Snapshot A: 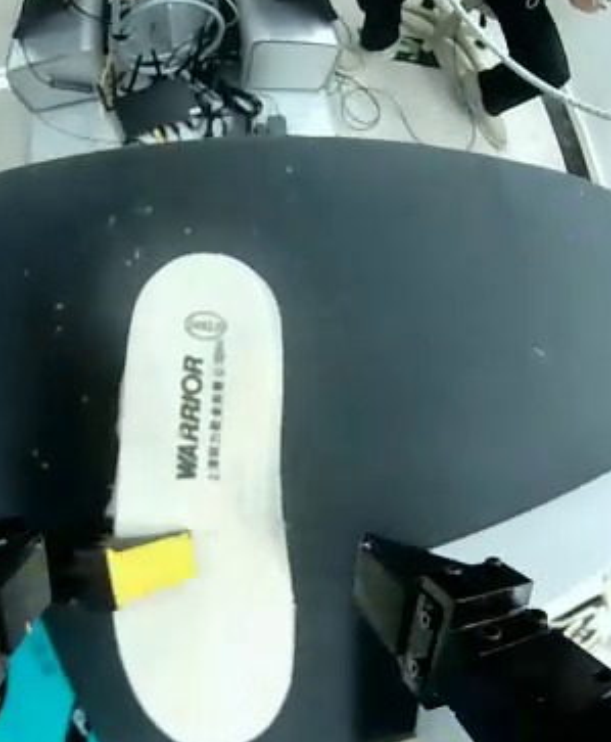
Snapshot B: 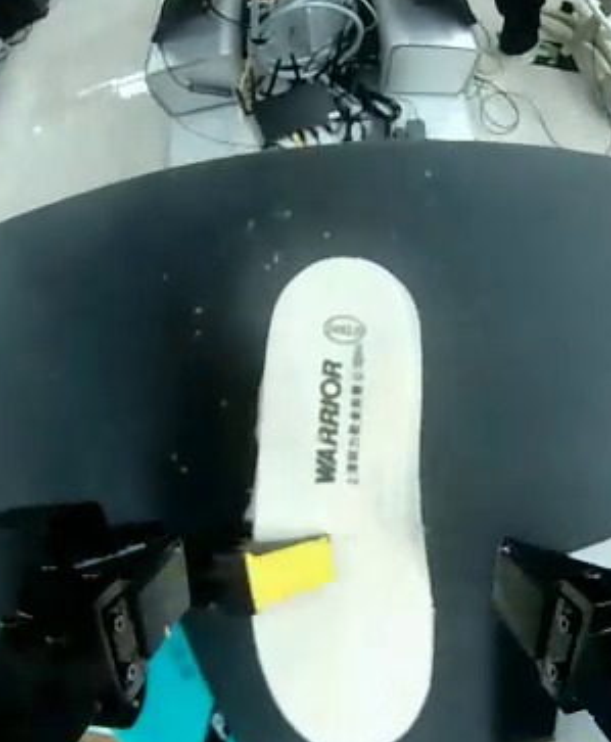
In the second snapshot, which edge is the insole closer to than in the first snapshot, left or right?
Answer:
right
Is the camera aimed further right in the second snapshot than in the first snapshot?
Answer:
no
